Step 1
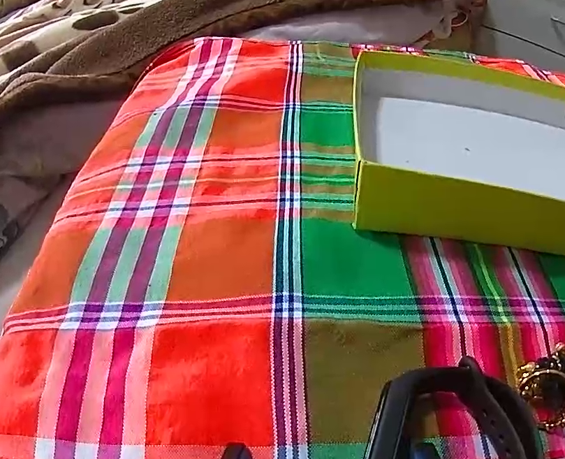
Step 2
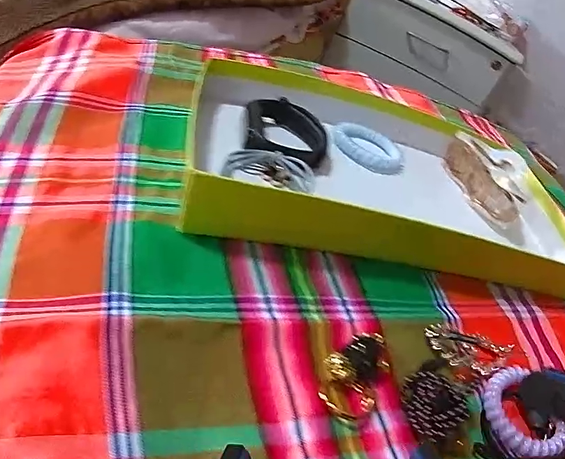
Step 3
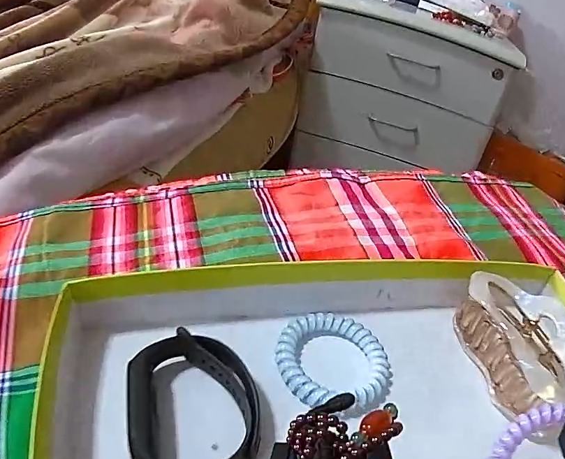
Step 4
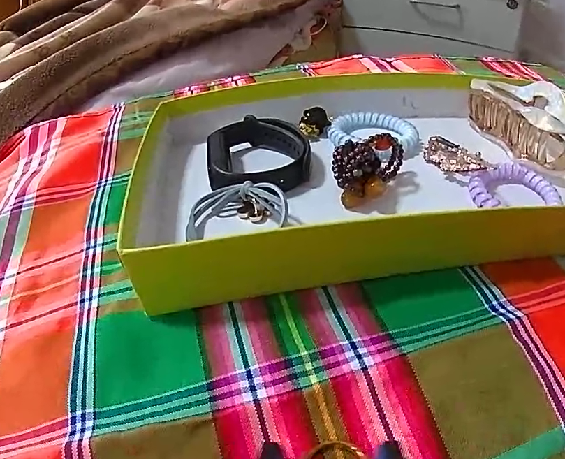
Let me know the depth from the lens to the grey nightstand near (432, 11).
0.788 m

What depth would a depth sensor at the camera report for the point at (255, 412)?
0.126 m

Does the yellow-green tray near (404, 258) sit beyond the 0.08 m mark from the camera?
yes

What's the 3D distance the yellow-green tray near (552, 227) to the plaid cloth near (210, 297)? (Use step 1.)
0.144 m

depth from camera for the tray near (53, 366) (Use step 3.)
0.149 m

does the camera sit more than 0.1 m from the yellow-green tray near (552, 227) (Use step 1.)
yes

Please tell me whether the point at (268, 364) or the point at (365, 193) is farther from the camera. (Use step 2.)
the point at (365, 193)

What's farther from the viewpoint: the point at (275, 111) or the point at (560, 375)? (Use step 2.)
the point at (275, 111)

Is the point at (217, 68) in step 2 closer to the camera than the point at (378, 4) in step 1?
yes

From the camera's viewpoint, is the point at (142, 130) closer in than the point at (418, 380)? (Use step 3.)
no

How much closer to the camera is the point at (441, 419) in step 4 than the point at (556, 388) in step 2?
0.042 m

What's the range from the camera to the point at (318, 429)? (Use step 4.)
0.120 m

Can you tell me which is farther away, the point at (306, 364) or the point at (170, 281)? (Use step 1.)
the point at (170, 281)

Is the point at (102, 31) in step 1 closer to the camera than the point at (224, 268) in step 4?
no

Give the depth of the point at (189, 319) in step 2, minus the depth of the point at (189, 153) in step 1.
-0.074 m

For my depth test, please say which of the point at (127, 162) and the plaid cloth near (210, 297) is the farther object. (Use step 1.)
the point at (127, 162)

